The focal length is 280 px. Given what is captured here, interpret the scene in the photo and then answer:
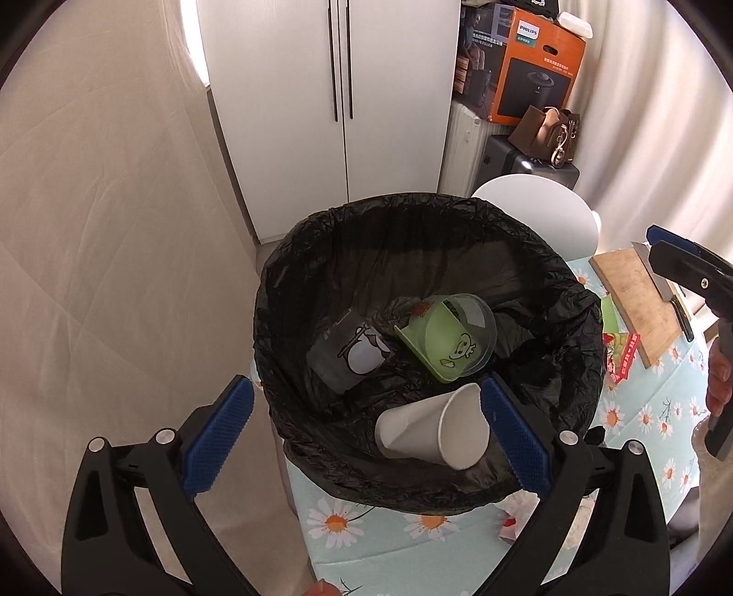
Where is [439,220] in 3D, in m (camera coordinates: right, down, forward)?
(0.068, -0.071, 0.247)

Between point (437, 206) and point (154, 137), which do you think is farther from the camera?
point (154, 137)

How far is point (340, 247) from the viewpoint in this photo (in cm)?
24.4

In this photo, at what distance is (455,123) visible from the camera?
107.8cm

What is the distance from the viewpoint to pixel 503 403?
8.7 cm

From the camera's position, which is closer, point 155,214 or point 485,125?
point 155,214

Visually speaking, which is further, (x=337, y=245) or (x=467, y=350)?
(x=467, y=350)

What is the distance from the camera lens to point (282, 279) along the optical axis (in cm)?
19.0

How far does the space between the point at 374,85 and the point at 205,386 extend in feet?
3.809

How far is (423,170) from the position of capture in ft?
4.300

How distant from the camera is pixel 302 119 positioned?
94.9 centimetres

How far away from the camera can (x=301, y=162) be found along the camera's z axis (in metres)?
1.111

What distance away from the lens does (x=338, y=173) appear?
1208 millimetres

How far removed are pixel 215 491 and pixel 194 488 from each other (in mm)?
493

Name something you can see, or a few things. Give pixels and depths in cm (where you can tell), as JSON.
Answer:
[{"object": "wooden cutting board", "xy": [637, 303]}, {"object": "knife", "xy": [669, 294]}, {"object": "dark cup", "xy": [344, 358], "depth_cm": 25.9}, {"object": "white paper cup", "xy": [431, 429], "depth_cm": 18.9}, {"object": "black bag", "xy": [568, 330], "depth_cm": 16.7}, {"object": "green insert", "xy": [454, 339], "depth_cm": 29.9}]

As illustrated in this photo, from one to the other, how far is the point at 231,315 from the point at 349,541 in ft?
2.267

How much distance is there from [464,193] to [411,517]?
52.42 inches

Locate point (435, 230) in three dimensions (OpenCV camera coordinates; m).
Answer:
(0.066, -0.064, 0.257)
